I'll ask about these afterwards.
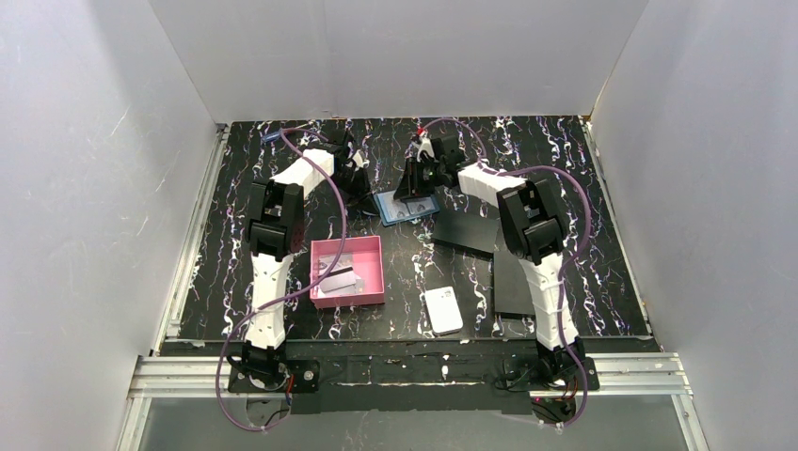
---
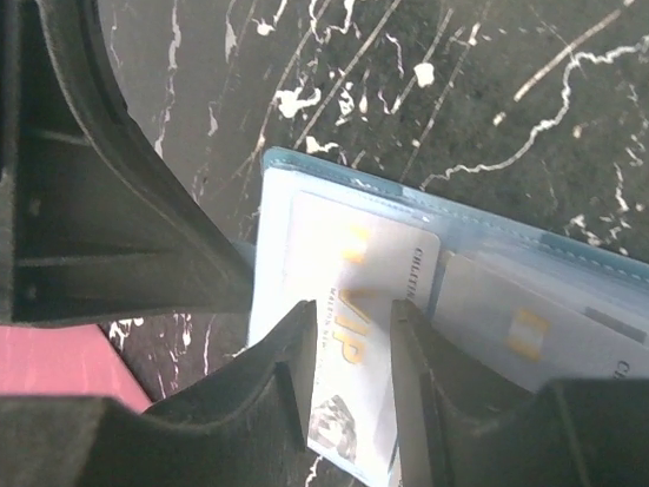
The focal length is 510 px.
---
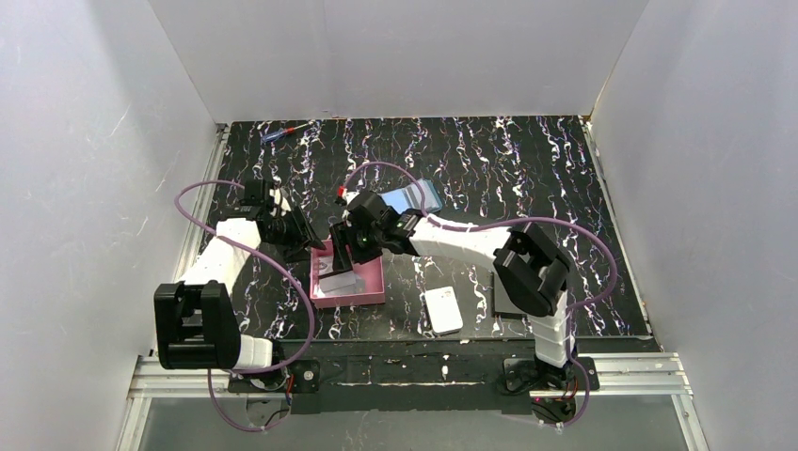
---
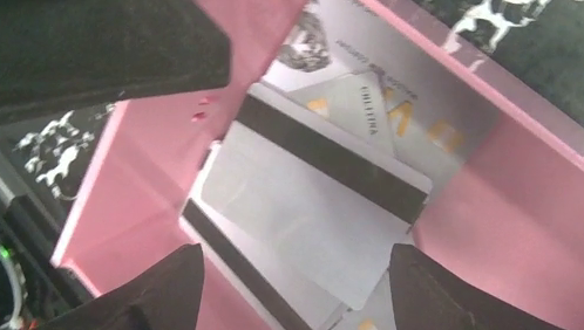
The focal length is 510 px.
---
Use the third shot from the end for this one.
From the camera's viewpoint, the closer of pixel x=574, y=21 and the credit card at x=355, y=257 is pixel x=574, y=21.
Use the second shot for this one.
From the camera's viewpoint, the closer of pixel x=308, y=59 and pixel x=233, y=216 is pixel x=308, y=59.
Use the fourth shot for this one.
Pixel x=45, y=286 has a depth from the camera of 33.1 centimetres.
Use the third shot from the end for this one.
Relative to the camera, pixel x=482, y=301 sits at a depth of 12.4 centimetres.
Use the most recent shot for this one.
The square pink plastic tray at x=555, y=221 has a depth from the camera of 16.9 centimetres.
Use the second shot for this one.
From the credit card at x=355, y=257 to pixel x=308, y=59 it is 6.9 centimetres.
